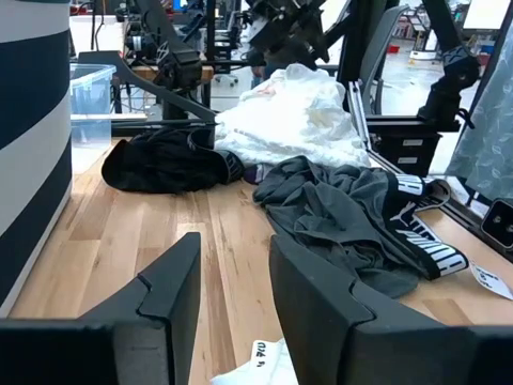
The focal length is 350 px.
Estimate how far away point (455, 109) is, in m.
0.859
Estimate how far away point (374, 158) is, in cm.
66.0
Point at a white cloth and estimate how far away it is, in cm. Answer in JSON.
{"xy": [286, 122], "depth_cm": 59.5}
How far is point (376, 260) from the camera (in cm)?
34.3
